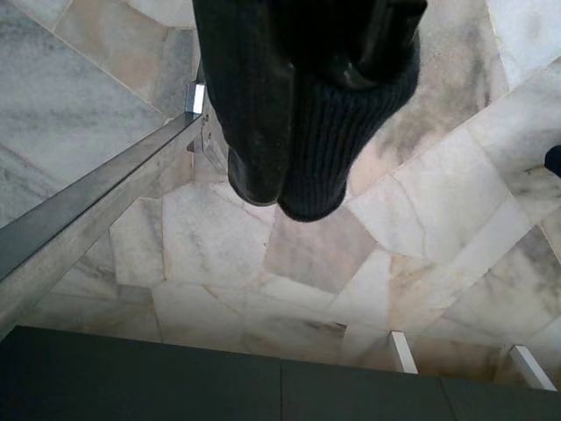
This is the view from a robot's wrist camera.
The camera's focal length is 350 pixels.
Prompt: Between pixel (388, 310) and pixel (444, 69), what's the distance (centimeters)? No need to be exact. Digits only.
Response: 62

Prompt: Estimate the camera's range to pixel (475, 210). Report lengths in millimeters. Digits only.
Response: 817

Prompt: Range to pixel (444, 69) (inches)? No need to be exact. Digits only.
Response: 26

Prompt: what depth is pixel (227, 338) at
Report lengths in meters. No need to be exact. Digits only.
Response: 1.02

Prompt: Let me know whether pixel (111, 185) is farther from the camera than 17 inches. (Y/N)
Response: N

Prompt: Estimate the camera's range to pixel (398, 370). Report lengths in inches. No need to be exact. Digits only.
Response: 36

